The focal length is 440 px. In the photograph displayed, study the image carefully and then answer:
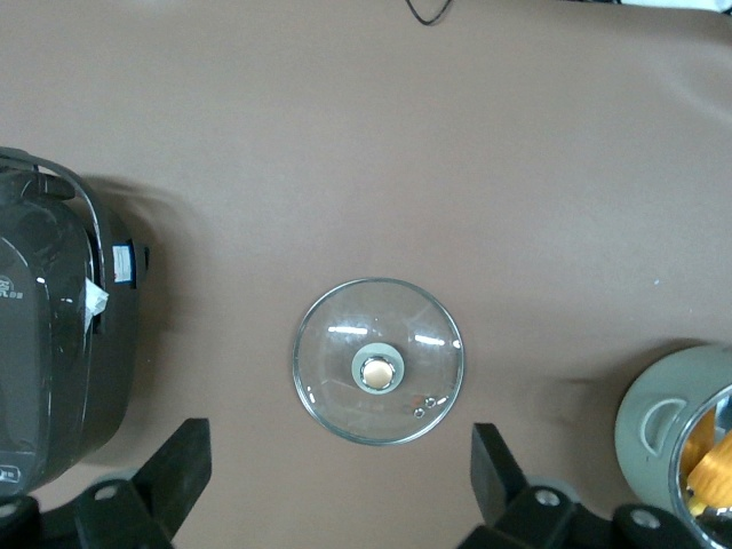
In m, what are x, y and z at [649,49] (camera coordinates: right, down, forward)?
(0.374, -0.308, 0.589)

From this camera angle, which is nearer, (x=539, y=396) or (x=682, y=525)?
(x=682, y=525)

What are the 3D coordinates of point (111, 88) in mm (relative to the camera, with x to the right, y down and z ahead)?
(-361, -267, 614)

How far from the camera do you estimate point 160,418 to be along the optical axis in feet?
2.108

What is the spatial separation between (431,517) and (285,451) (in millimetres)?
233

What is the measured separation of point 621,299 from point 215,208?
0.579m

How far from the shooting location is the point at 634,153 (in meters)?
0.598

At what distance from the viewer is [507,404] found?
625 mm

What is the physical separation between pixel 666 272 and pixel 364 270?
0.417 metres

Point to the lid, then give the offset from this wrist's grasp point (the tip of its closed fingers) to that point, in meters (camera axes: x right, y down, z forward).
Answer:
(378,360), offset (0.021, 0.043, 0.411)

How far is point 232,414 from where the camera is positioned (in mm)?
639

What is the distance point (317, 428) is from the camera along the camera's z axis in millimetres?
636

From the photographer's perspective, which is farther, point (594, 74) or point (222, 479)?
point (222, 479)

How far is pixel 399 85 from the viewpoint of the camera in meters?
0.602

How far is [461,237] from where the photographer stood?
2.009 ft

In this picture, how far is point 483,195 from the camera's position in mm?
608

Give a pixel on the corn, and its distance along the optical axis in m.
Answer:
[715, 463], 0.549 m

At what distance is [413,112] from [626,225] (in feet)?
1.084

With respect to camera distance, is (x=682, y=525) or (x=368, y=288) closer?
(x=682, y=525)
